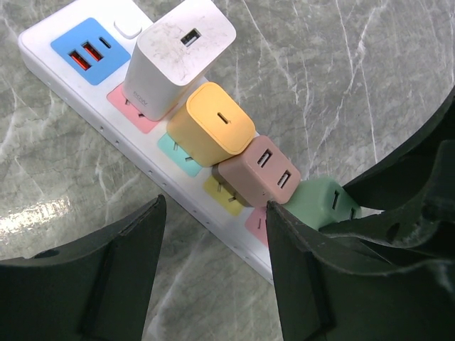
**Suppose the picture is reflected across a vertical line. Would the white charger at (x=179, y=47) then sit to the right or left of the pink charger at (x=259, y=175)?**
Right

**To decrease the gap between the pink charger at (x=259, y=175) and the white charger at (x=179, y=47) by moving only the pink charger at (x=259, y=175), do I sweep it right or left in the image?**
Left

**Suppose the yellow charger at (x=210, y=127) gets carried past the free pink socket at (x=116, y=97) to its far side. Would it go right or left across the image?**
Left

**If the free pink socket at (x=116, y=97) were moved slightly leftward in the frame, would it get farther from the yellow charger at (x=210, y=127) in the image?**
Yes

